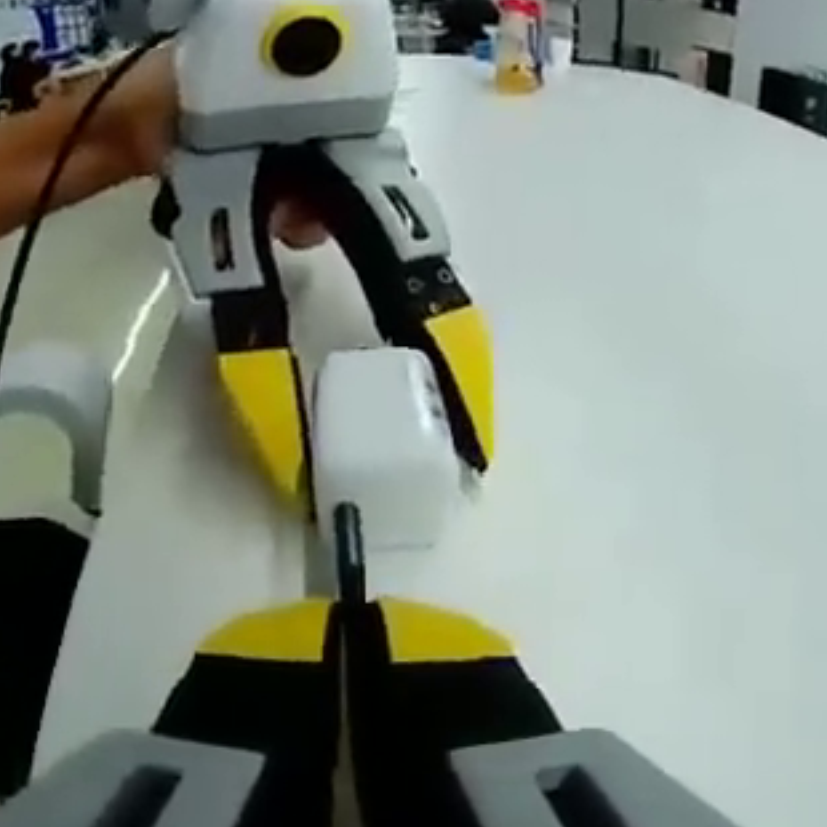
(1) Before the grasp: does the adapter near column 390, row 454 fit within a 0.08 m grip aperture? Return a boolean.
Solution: true
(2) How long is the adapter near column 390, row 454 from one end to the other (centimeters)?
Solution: 5.7 cm
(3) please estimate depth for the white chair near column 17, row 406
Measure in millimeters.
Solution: 352 mm
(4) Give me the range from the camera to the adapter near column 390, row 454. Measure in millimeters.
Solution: 136 mm
